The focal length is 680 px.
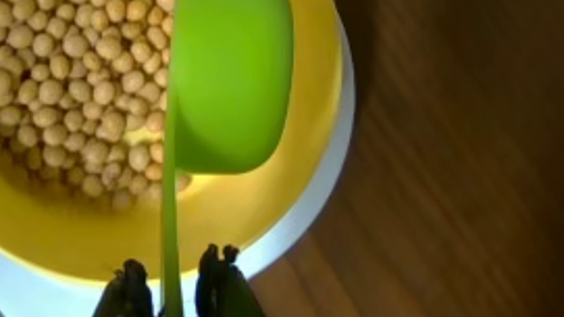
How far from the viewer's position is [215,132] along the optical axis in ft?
0.408

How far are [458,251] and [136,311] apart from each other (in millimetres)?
239

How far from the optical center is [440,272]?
0.304m

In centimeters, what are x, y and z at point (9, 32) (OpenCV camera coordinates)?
(-8.1, -3.7, 18.9)

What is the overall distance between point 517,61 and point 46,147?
0.205m

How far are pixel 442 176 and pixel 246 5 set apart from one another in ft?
0.627

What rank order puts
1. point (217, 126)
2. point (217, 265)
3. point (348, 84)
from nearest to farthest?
point (217, 265) → point (217, 126) → point (348, 84)

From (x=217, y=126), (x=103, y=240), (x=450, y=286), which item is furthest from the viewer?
(x=450, y=286)

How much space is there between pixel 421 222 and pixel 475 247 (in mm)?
27

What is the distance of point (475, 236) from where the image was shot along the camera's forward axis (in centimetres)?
30.8

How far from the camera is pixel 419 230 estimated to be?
0.299 meters

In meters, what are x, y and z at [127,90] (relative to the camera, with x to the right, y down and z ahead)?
(-0.048, -0.021, 0.207)

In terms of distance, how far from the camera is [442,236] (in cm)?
30.3

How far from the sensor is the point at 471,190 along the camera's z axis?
1.002ft

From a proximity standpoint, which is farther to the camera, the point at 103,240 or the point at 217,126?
the point at 103,240

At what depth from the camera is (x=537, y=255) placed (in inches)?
12.53

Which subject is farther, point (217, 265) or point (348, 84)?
point (348, 84)

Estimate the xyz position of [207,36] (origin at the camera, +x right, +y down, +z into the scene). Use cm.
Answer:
(-1.4, -2.2, 12.2)

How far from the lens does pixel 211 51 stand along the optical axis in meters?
0.122

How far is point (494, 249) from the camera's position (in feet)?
1.021

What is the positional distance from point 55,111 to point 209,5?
0.093 metres

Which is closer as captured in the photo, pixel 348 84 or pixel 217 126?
pixel 217 126

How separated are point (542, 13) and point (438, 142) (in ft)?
0.241
